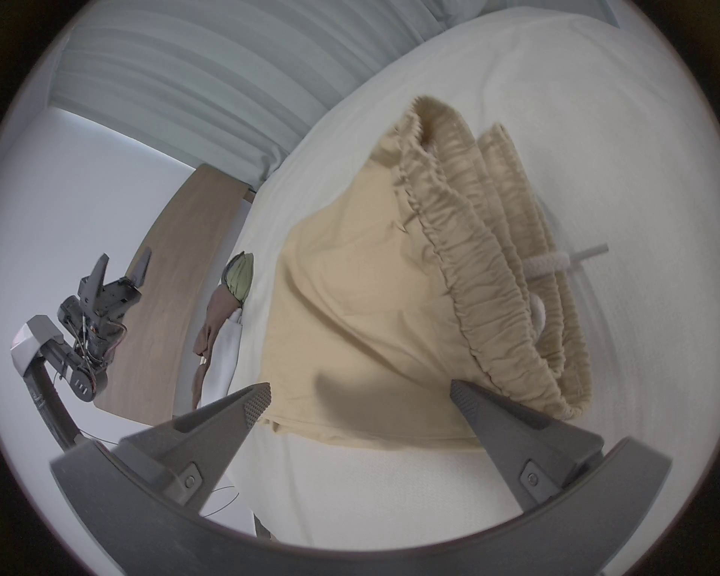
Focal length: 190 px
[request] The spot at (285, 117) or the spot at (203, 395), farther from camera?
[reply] That's the spot at (285, 117).
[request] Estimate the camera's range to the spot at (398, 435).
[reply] Around 9.4cm.
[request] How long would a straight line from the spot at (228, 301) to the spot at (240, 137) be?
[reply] Just about 110.8cm.
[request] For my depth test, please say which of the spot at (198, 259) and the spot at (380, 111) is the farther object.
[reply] the spot at (198, 259)
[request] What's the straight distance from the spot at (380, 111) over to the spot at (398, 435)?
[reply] Around 49.8cm.
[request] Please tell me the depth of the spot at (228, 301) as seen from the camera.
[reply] Somewhere near 45.0cm.
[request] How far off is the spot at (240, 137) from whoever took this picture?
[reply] 87.7cm.
